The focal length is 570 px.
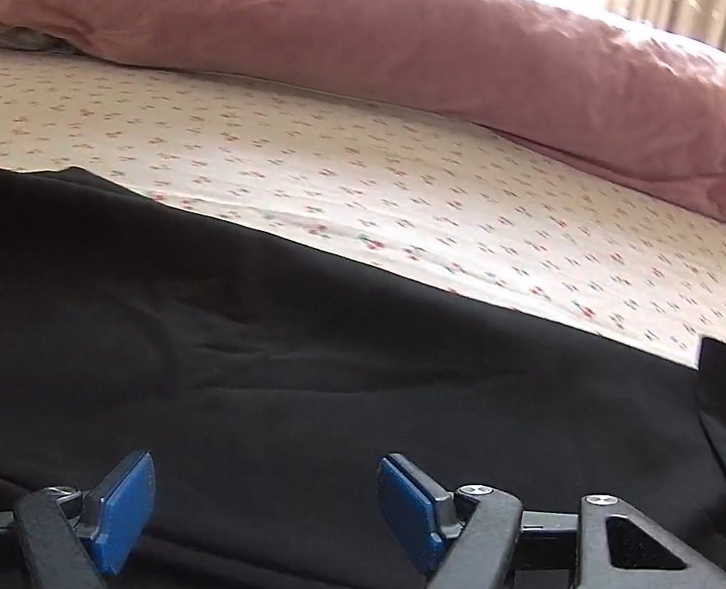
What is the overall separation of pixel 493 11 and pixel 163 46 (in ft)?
1.23

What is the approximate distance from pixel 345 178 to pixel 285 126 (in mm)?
111

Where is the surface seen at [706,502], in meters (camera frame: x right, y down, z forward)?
(0.168, 0.093, 0.232)

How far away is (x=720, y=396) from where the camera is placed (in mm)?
290

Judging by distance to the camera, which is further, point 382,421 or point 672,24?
point 672,24

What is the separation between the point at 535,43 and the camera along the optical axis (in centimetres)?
59.3

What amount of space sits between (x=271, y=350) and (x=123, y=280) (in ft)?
0.27

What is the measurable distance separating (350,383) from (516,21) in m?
0.52

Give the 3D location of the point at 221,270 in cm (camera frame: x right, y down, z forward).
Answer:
(-6.8, -1.2, 27.9)

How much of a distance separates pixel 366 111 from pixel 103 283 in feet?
1.40

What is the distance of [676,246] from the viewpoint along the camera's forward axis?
52.0 centimetres

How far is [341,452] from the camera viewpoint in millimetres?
219

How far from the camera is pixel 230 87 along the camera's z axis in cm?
61.9

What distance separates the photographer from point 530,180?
553 mm

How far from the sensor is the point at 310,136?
20.25 inches

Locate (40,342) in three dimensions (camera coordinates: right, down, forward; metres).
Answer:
(-0.139, 0.020, 0.227)

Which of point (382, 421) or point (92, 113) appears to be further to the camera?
point (92, 113)

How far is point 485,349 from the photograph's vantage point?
0.28 metres

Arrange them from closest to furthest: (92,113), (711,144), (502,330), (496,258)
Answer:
(502,330)
(496,258)
(92,113)
(711,144)

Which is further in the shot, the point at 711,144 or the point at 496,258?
the point at 711,144

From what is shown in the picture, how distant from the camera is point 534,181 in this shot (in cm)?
55.0

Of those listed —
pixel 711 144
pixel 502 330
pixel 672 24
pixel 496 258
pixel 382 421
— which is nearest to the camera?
pixel 382 421

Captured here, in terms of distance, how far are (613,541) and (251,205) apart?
33.3 centimetres
